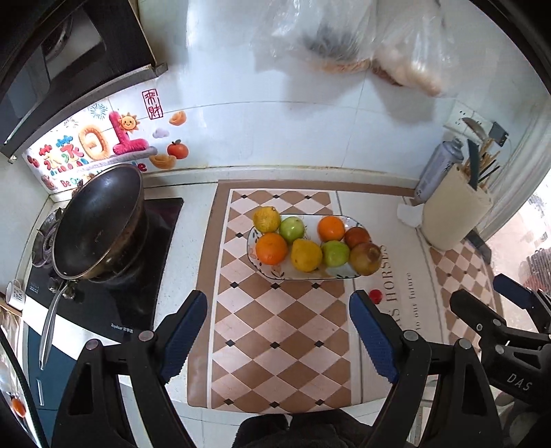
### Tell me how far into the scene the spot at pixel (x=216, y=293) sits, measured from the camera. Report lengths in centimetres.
40.6

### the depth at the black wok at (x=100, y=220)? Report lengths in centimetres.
41.6

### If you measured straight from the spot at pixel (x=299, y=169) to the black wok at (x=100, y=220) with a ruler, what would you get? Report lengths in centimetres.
56.6

